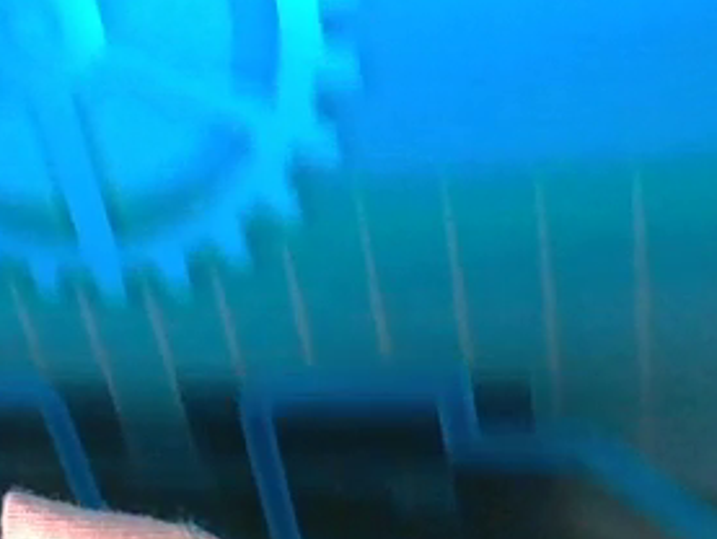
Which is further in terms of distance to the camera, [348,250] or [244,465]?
[244,465]

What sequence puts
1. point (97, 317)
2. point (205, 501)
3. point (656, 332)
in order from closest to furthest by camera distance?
point (656, 332), point (97, 317), point (205, 501)

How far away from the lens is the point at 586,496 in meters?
0.51

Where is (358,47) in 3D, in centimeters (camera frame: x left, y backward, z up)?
(0.1, -40.6, 8.9)

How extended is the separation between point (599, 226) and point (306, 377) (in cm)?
15.8

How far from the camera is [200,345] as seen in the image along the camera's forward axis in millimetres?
503

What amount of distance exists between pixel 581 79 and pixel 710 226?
0.265ft

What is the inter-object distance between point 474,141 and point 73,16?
0.579 ft

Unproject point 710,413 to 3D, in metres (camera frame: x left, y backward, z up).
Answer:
(-0.151, -0.470, -0.062)

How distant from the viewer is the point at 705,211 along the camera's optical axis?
16.51 inches

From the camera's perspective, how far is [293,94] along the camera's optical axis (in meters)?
0.42

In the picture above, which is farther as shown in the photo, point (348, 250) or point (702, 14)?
point (348, 250)

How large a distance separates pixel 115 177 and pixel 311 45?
0.12m

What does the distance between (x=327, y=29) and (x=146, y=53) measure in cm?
8.0

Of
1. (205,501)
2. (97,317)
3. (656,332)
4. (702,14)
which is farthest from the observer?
(205,501)

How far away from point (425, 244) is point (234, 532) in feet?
0.72

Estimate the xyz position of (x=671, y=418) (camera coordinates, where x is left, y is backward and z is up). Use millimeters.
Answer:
(-136, -476, -65)

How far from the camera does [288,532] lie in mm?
560

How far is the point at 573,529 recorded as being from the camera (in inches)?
20.52

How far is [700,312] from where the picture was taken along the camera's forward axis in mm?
444

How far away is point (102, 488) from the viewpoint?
1.877ft

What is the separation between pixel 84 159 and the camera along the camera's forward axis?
456 mm

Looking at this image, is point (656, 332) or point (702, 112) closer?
point (702, 112)
